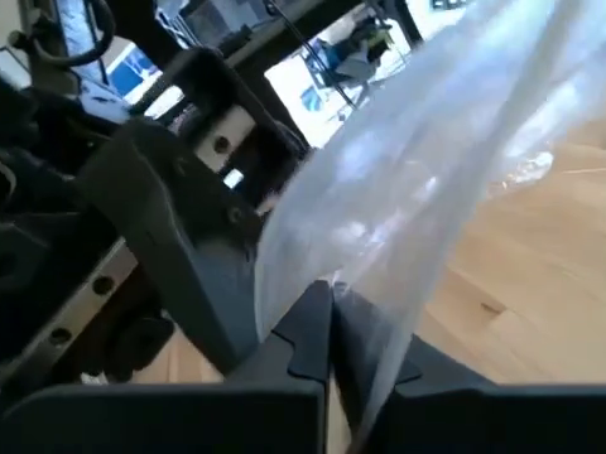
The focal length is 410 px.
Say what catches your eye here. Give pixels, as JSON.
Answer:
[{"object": "clear plastic bag", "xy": [448, 165]}]

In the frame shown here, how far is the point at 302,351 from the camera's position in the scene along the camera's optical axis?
0.07 meters

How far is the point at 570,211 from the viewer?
0.34 meters

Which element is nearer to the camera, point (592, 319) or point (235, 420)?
point (235, 420)

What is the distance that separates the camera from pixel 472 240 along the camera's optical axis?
0.38 m

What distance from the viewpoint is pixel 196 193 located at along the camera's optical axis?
0.390ft

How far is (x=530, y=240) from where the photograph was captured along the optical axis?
0.34m

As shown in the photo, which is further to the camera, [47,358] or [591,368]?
[591,368]

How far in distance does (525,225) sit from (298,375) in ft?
1.17

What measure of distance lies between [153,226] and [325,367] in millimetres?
59

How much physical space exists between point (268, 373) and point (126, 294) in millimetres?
95

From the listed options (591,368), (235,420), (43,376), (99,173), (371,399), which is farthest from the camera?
(591,368)

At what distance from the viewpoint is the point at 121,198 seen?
10.5 cm

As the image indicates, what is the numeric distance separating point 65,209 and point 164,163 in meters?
0.04

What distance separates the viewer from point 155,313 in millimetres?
147

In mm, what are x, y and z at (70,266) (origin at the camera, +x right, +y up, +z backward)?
(-73, -13, -126)

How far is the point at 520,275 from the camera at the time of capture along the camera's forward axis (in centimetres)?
32.1

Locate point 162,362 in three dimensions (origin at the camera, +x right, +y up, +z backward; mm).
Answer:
(-188, -181, -537)
